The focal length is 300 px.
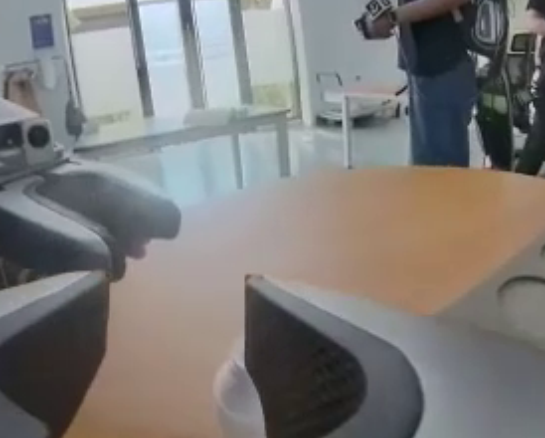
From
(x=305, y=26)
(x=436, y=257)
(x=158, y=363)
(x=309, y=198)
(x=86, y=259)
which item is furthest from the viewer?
(x=305, y=26)

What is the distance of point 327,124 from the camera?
6304 mm

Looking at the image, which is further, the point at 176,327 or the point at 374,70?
the point at 374,70

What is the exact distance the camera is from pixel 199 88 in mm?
5402

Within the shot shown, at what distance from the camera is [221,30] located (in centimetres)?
511.5

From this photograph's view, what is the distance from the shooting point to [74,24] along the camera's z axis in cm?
369.5

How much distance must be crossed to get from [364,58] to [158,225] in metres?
7.39

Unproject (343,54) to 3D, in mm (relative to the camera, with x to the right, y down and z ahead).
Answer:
(1719, -3425, 6039)

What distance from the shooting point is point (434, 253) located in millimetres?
618

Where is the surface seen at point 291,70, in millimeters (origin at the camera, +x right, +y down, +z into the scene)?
(548, -3175, 6161)

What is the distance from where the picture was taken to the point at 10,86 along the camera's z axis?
320.2 centimetres

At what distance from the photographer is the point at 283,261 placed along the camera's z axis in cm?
63.6

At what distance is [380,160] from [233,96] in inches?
128.98

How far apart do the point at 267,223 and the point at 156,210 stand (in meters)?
0.53

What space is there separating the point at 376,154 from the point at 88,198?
459.3cm

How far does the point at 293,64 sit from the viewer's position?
6126mm

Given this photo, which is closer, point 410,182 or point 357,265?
point 357,265
